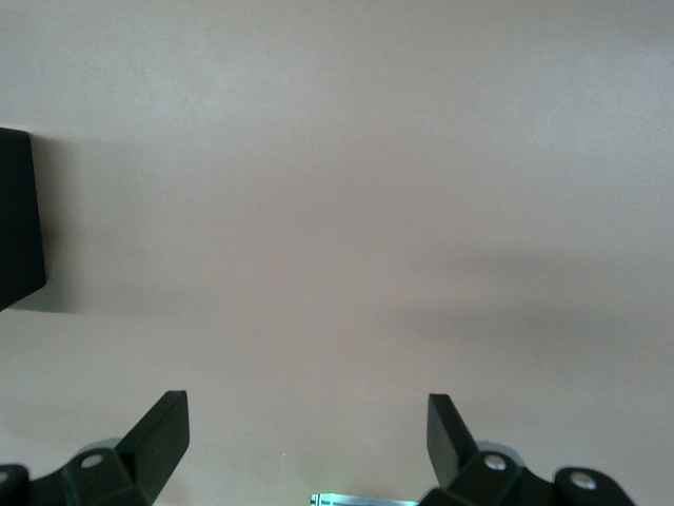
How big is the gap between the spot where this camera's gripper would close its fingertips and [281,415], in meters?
0.512

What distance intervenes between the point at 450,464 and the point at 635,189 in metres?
0.553

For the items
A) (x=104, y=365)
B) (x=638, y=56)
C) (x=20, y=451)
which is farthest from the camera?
(x=20, y=451)

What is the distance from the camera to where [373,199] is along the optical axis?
54.4cm

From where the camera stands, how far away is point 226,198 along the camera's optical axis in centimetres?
55.4

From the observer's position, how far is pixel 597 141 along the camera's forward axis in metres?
0.511

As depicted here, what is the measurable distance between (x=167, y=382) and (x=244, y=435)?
14.8 cm

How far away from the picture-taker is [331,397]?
620 mm

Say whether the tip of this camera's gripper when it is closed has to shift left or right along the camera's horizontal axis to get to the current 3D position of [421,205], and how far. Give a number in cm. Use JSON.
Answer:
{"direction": "right", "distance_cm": 12.0}

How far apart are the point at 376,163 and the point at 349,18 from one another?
6.99 inches

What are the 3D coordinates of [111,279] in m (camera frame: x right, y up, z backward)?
(-0.334, -0.037, -0.592)

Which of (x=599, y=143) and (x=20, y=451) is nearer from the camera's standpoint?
(x=599, y=143)

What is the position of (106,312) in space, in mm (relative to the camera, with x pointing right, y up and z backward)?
(-348, -87, -605)

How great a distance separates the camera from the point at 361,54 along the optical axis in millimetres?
502

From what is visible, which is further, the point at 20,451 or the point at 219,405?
the point at 20,451

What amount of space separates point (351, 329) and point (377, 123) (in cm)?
28.6

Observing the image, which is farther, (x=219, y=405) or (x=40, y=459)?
(x=40, y=459)

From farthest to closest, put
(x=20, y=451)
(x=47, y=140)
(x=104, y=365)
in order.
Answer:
(x=20, y=451), (x=104, y=365), (x=47, y=140)

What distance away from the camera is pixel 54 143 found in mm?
549

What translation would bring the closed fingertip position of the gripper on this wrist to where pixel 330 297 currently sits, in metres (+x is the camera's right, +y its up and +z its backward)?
(-0.003, -0.002, -0.417)

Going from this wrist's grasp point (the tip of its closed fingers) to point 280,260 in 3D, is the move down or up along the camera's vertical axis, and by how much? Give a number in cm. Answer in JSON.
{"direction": "up", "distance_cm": 5.1}

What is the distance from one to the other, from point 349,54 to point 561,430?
61.9 centimetres

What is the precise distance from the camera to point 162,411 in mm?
131

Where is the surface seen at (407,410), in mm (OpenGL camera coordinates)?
(102, -237, -618)

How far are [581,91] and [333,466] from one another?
64.2 centimetres

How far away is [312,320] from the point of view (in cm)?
59.1

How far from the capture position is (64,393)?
644mm
